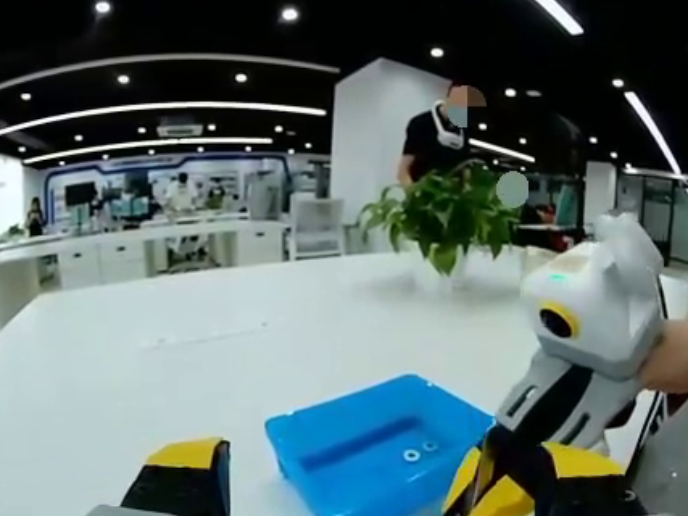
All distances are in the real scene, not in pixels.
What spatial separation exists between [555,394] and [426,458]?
15.4cm

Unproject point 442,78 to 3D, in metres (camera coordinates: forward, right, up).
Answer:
(3.265, 1.015, 2.003)

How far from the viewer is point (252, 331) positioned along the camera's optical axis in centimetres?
59.0

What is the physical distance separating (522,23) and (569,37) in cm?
45.6

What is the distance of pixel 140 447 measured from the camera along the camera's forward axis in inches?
10.48

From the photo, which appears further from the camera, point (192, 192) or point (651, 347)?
point (192, 192)

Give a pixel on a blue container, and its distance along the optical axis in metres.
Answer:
(376, 460), 0.270 metres

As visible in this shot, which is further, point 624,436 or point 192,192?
point 192,192

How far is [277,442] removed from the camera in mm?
231

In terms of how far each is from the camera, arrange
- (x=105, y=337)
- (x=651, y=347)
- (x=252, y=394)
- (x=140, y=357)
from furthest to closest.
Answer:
(x=105, y=337)
(x=140, y=357)
(x=252, y=394)
(x=651, y=347)

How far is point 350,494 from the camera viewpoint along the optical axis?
0.230m

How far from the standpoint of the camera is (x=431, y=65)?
323.3cm

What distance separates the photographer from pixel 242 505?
21.5cm

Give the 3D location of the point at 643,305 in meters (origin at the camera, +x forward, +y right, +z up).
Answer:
(0.123, 0.153, -0.022)

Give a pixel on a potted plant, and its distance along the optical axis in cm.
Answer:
(448, 218), 71.0 cm

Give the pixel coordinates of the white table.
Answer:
[95,395]

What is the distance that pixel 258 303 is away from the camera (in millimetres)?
744

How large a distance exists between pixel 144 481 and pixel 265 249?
281.7 centimetres

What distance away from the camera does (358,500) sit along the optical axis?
222 mm

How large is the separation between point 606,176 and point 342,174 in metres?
4.367
